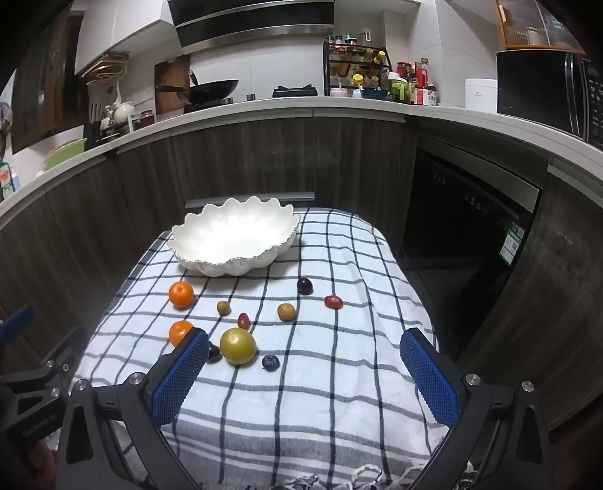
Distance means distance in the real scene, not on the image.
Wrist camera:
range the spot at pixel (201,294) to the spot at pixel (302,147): 66.1 centimeters
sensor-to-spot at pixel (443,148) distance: 55.5 centimeters
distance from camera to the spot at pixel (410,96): 76.8 centimeters
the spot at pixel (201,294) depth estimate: 39.2 centimeters
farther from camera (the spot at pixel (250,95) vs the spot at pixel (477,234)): the spot at pixel (250,95)
